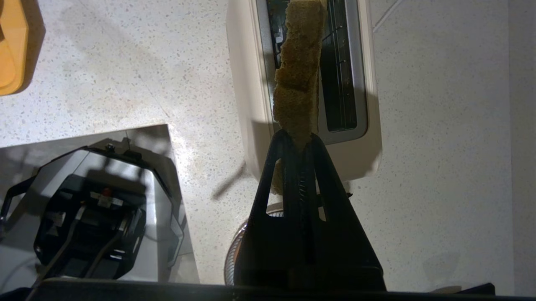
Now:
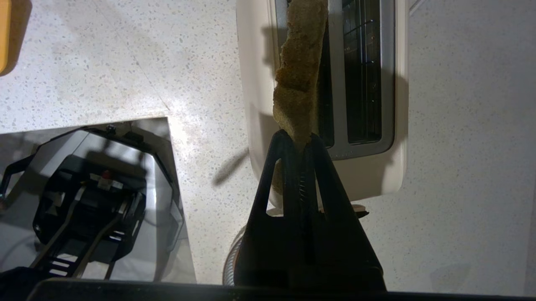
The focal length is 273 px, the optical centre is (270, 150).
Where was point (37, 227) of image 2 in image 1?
[37, 249]
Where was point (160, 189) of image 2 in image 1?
[160, 204]
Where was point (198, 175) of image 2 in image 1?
[198, 176]
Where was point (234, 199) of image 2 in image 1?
[232, 198]
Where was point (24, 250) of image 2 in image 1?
[25, 272]
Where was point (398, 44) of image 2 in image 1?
[364, 44]
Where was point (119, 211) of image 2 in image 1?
[120, 229]
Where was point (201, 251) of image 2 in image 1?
[203, 249]
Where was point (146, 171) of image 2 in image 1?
[146, 187]
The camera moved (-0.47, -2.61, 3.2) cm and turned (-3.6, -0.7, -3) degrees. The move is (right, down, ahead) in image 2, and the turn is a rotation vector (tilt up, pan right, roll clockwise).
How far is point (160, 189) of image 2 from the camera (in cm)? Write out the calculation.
Same point in image 1: (160, 204)
Lens distortion: small
With the camera's turn undone = (160, 204) rotated by (3.6, 0.7, 3) degrees = (163, 181)
Shift in y = 181 − 189 = -8 px, too small to triangulate
Depth by eye ≈ 98.6 cm
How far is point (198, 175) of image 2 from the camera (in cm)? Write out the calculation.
Same point in image 1: (198, 176)
Lens distortion: small
With the camera's turn undone = (198, 176) rotated by (3.6, 0.7, 3) degrees = (201, 155)
Shift in y = 155 − 175 = -20 px
Pixels from centre = 155 − 150 = 5 px
Depth = (focal length × move down − pixels from centre × move ahead) / shift = (273 × (-2.61) − 5 × 3.2) / (-20) = (-712.53 − 16) / (-20) = -728.53 / (-20) = 36.4 cm
